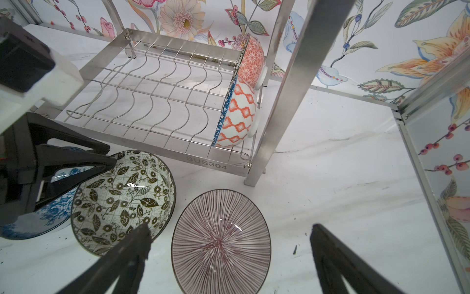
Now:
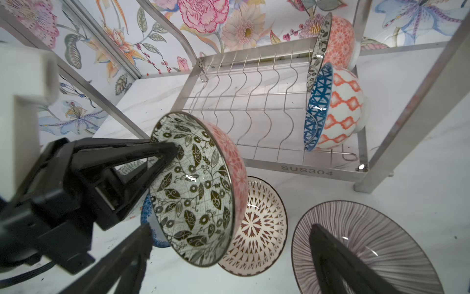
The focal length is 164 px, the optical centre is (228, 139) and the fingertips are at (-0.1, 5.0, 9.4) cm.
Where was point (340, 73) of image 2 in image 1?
[241, 86]
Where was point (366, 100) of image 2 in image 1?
[257, 112]
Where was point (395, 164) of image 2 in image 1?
[265, 163]
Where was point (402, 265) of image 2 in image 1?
[255, 238]
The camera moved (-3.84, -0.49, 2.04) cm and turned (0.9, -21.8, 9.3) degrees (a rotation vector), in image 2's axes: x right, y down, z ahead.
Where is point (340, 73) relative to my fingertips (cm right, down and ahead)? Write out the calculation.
In image 1: (241, 86)
Lens distortion: small
With the camera's turn undone = (241, 86) rotated by (-0.9, 21.8, -9.3) degrees = (299, 77)
Parallax in x = 299 − 340 = -41 px
Pixels from centre = 299 − 228 = 71 px
Depth = (focal length × move right − pixels from centre × move ahead) / parallax = (164 × (-3.84) − 71 × 2.04) / (-41) = (-629.76 − 144.84) / (-41) = -774.6 / (-41) = 18.9 cm
Right of the camera ≈ 12.9 cm
Down from the camera ≈ -7.1 cm
Offset = (right, down, depth) − fingertips = (12.9, -7.1, 18.9) − (-0.1, 5.0, 9.4) = (13.0, -12.1, 9.5) cm
Between the fingers? no
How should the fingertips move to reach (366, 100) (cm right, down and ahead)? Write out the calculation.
In image 1: (257, 112)
Lens distortion: small
With the camera's turn undone = (257, 112) rotated by (-0.9, 21.8, -9.3) degrees = (324, 100)
Parallax in x = 324 − 366 = -42 px
Pixels from centre = 324 − 228 = 96 px
Depth = (focal length × move right − pixels from centre × move ahead) / parallax = (164 × (-3.84) − 96 × 2.04) / (-42) = (-629.76 − 195.84) / (-42) = -825.6 / (-42) = 19.7 cm
Right of the camera ≈ 16.6 cm
Down from the camera ≈ -4.3 cm
Offset = (right, down, depth) − fingertips = (16.6, -4.3, 19.7) − (-0.1, 5.0, 9.4) = (16.7, -9.3, 10.3) cm
Between the fingers? no
